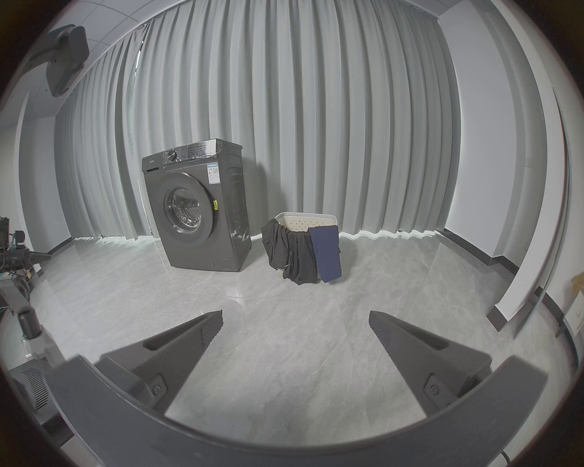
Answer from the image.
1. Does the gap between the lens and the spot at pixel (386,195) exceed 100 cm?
Yes.
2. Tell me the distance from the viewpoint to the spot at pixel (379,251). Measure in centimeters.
The camera is 123.7 cm from the spot at pixel (379,251).
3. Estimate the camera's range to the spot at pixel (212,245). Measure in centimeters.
Around 94.5 cm.
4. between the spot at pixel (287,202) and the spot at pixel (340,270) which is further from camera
I think the spot at pixel (287,202).
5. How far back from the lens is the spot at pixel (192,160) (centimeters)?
It's roughly 72.9 cm from the lens.
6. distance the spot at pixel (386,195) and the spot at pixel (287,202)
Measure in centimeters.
Just about 96.2 cm.
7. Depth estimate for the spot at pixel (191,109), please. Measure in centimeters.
Depth: 103.6 cm.
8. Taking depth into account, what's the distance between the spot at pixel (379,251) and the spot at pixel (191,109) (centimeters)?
Best guess: 208.0 cm.
